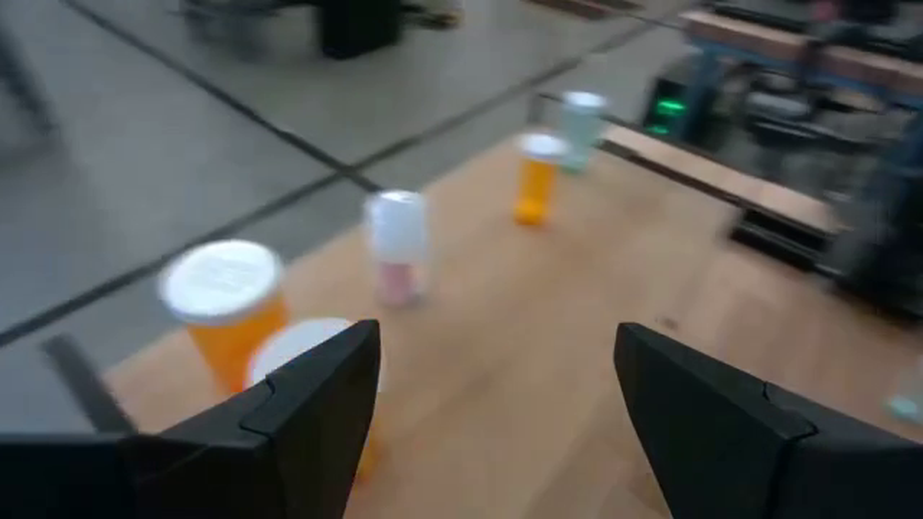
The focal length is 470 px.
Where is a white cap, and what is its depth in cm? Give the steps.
Pixel: (222, 278)
Edge pixels: (159, 283), (279, 283)
Size in pixels = 279 - 159 = 120 px
Real size ≈ 4.8 cm
Distance = focal length × real size / size in pixels = 470 × 4.8 / 120 = 18.8 cm
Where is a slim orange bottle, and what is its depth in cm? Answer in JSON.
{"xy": [542, 146], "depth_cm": 30.4}
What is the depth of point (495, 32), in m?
3.780
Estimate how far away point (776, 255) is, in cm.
56.0
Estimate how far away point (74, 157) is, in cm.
214.2
